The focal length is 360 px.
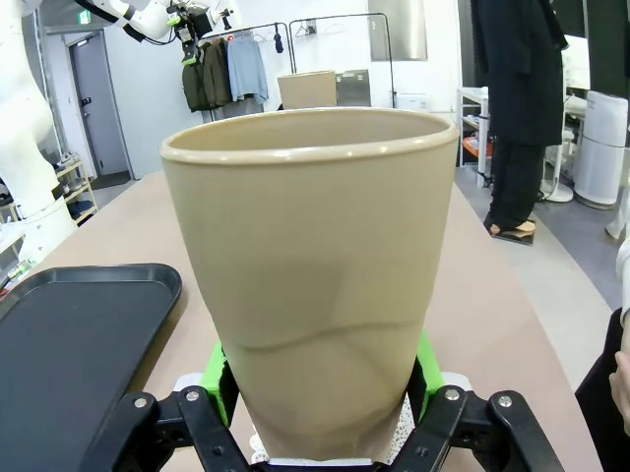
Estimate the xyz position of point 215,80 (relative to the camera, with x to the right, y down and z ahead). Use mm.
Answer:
(-1071, -1764, 3390)

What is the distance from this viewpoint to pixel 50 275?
0.35 m

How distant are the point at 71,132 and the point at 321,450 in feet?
17.54

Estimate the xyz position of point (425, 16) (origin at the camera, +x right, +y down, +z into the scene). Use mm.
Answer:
(1174, -2479, 3147)

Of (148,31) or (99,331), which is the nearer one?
(99,331)

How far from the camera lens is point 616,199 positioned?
7.077ft

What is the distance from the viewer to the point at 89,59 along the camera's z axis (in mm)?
3660

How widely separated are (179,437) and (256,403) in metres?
0.03

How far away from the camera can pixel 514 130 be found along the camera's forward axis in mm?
1556

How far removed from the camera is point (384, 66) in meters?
3.45

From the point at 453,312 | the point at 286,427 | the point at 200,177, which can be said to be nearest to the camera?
the point at 200,177

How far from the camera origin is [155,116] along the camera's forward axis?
12.186 ft

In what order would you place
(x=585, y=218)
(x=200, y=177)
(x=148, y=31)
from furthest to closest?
(x=585, y=218), (x=148, y=31), (x=200, y=177)

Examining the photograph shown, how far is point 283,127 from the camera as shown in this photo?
0.388ft

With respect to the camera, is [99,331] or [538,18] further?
[538,18]

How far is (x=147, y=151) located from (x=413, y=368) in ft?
14.88

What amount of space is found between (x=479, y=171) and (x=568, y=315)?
4.952 ft

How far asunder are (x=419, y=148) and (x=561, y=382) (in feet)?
0.68

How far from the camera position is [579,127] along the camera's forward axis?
2303 millimetres

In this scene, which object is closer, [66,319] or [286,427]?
[286,427]

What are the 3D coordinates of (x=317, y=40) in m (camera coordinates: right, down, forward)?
(0.011, -2.182, 3.346)

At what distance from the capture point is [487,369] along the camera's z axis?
200mm

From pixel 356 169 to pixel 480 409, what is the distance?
79mm
